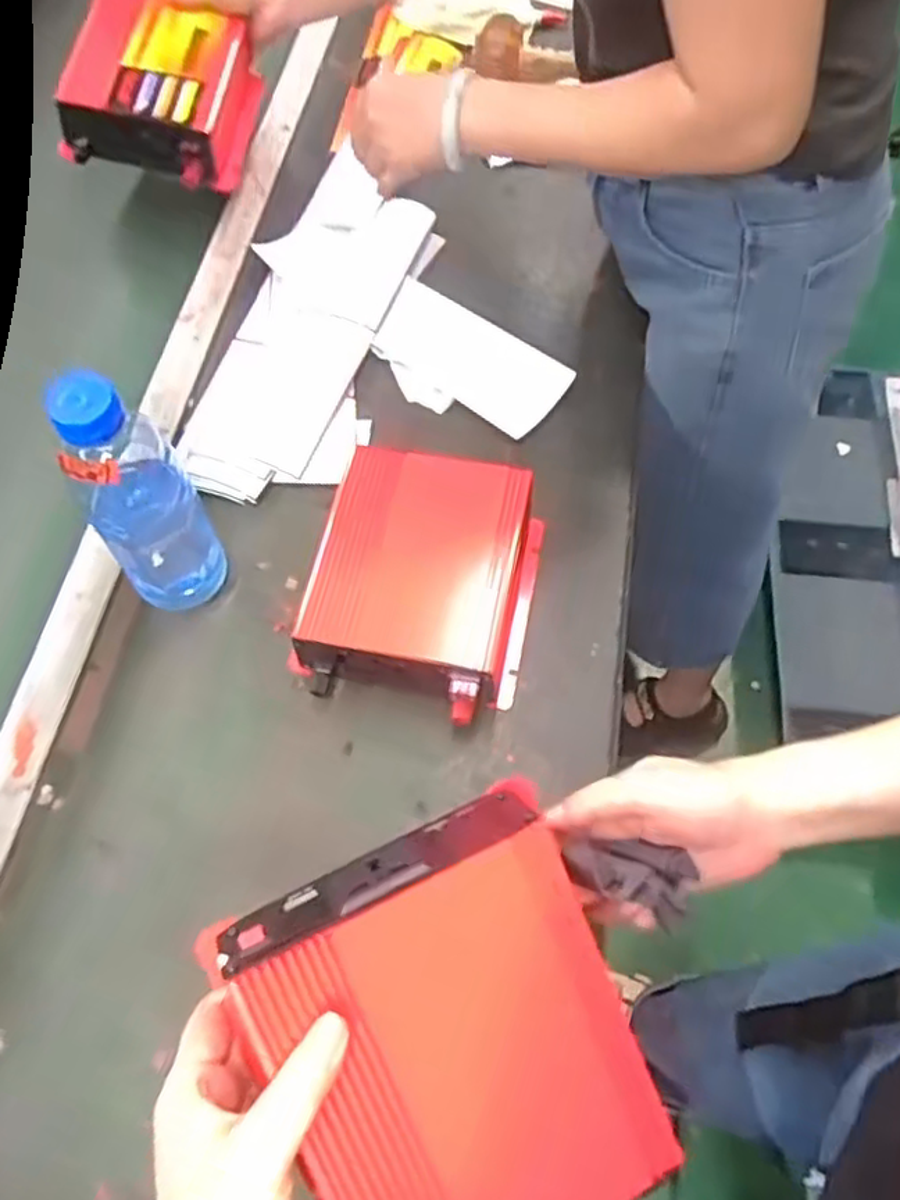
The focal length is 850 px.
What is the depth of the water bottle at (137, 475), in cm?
57.9
